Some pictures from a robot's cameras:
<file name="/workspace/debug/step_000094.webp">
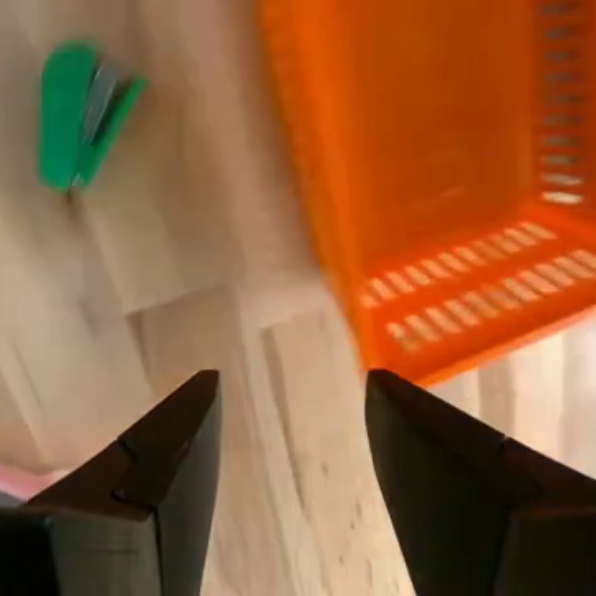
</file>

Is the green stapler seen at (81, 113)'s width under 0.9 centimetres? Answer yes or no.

No.

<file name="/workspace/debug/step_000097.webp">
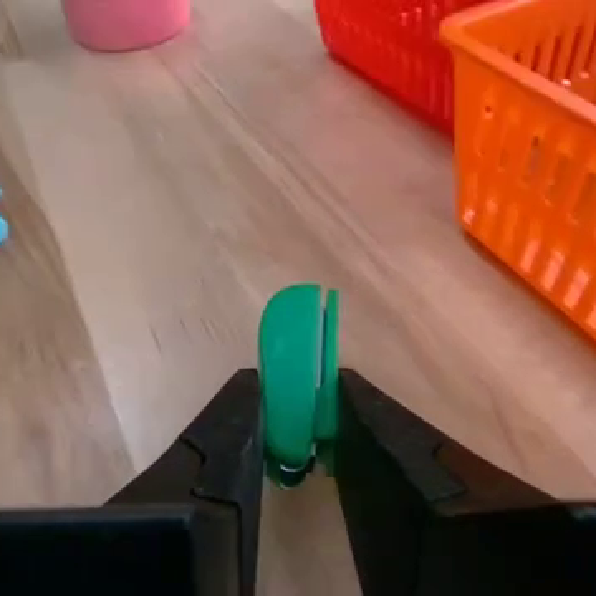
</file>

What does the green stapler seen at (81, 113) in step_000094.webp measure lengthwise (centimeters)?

3.6 centimetres.

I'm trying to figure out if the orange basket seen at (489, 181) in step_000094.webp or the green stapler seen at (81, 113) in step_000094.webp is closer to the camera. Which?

The green stapler.

